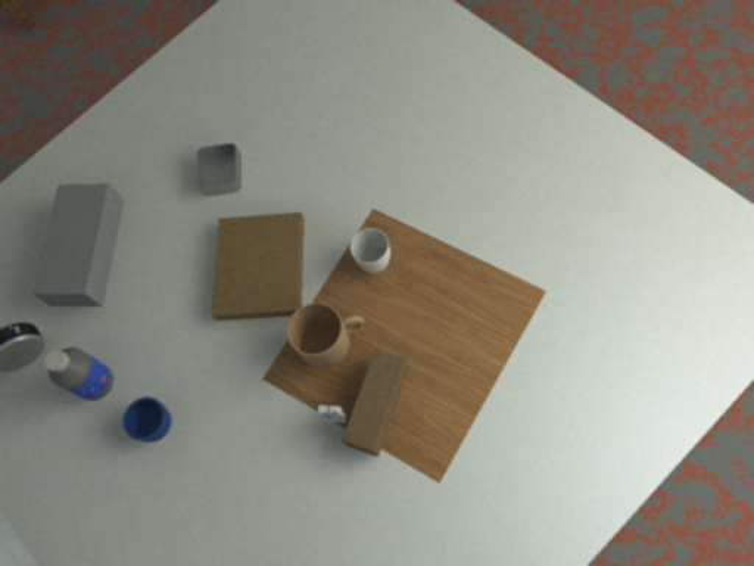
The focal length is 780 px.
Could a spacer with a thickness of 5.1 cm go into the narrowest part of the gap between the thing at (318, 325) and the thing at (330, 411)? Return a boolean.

True

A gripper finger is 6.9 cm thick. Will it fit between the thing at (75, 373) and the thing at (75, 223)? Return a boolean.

True

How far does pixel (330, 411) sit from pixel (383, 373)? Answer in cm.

9.5 cm

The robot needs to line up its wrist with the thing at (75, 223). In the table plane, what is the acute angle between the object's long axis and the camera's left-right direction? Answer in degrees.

87°

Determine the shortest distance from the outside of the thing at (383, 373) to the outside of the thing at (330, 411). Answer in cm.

1.2 cm

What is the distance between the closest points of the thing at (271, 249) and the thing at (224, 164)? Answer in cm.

5.8 cm

